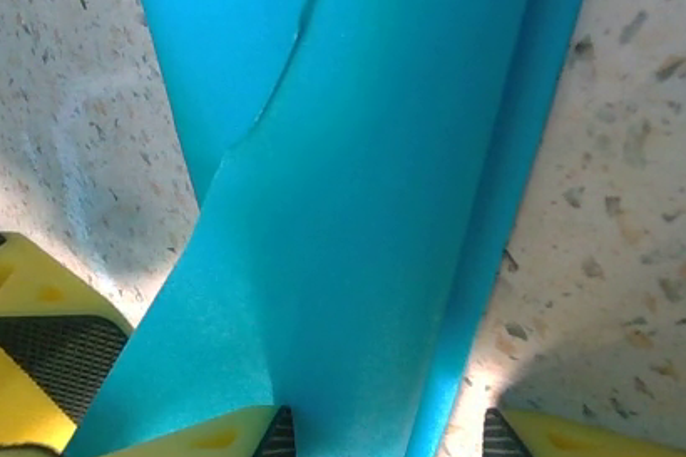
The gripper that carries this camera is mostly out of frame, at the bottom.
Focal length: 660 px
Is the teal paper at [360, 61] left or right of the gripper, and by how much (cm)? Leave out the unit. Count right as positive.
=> -0.4
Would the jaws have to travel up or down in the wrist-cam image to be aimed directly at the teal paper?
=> up
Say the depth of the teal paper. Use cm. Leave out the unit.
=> 6.7
